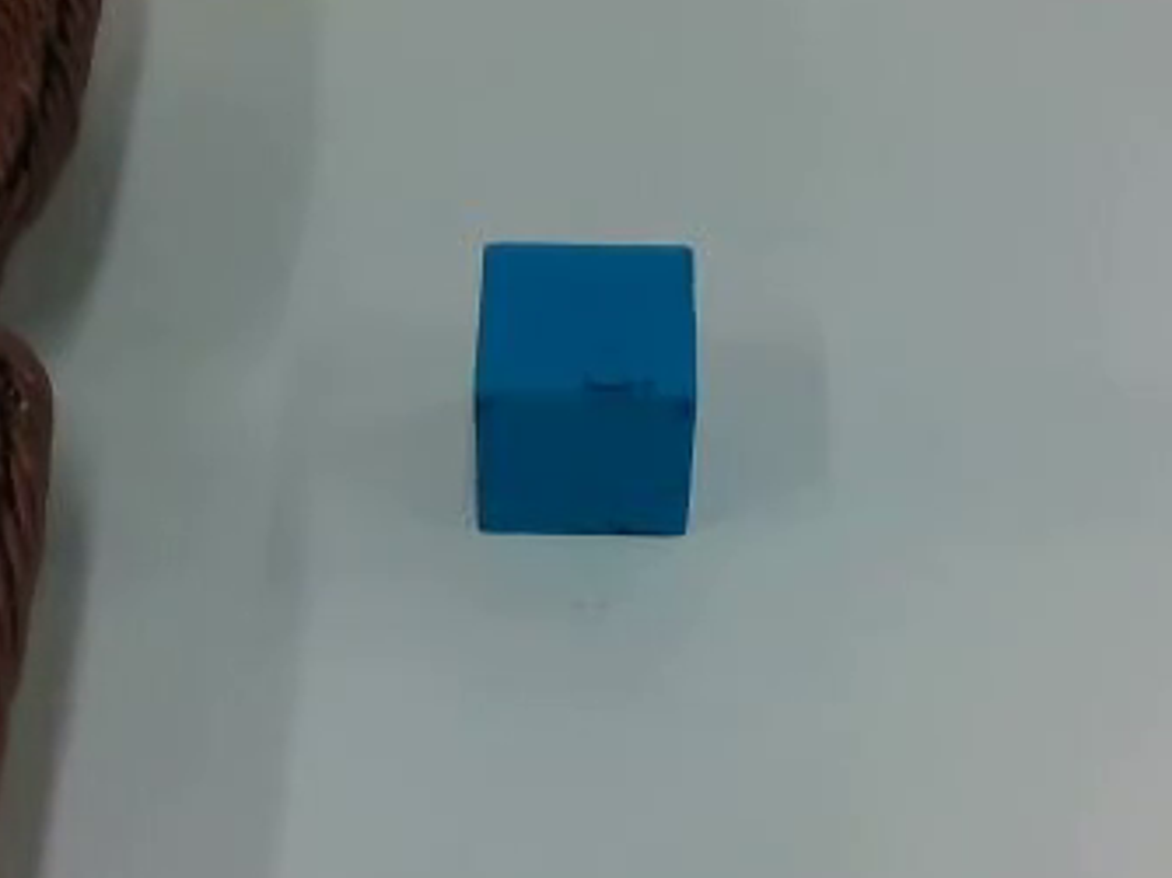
is the plain blue cube over 6.1 cm wide
(Y/N)
N
How long is the plain blue cube physically?
~6.6 cm
